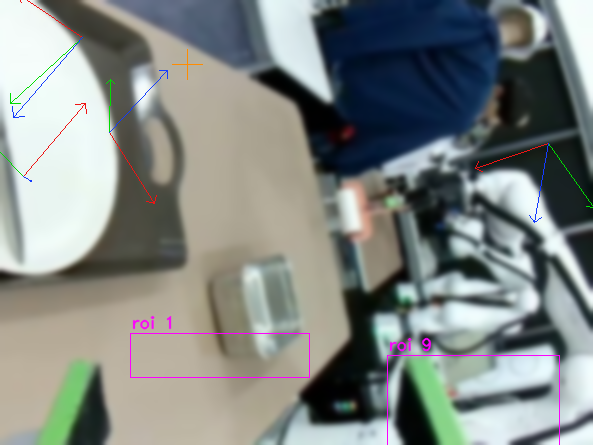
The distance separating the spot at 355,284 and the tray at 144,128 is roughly 1650 mm.
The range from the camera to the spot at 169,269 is 552 mm.
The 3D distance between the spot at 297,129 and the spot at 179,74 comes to 536 mm.
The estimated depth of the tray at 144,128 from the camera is 601 mm.
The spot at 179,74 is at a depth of 732 mm.
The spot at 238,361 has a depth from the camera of 710 mm.
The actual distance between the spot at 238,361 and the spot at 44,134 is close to 415 mm.
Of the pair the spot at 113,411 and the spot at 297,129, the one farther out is the spot at 297,129.
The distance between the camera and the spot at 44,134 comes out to 428 mm.
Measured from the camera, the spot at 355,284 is 2155 mm away.
